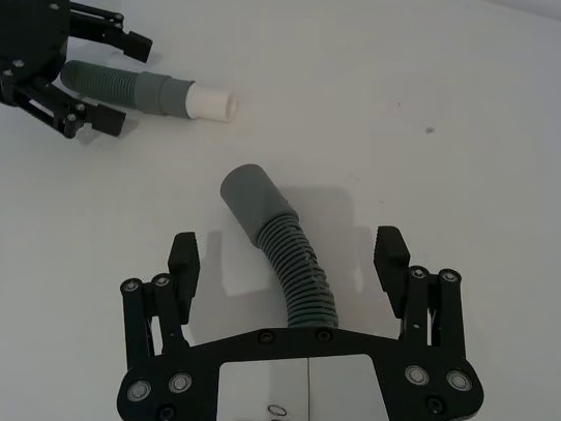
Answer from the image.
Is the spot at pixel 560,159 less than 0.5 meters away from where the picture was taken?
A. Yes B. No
A
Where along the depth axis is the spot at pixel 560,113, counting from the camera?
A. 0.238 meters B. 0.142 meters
A
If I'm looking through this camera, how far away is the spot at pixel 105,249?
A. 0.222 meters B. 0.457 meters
A
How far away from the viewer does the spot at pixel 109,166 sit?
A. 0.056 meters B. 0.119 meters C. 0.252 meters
C
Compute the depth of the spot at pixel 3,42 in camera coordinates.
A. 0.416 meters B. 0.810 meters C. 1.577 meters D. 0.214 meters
D
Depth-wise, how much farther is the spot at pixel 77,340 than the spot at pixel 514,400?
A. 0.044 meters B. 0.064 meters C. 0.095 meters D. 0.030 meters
D
